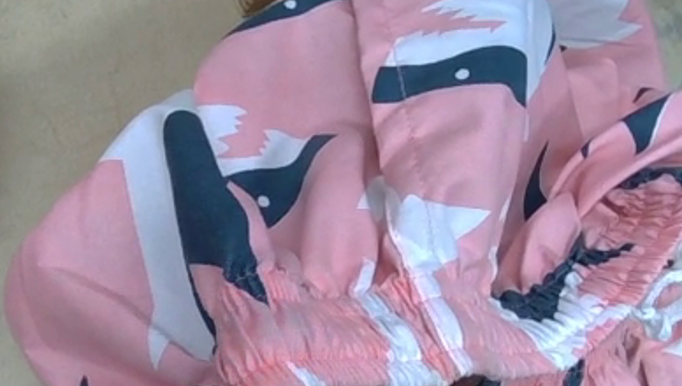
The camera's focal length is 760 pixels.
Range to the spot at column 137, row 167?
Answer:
~170 mm
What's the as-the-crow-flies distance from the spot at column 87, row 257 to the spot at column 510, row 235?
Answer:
~119 mm
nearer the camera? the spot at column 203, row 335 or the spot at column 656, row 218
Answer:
The spot at column 203, row 335
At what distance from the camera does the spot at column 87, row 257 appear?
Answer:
~162 mm
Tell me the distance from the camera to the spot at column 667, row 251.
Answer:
~222 mm
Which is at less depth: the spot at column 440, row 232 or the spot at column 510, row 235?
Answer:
The spot at column 440, row 232
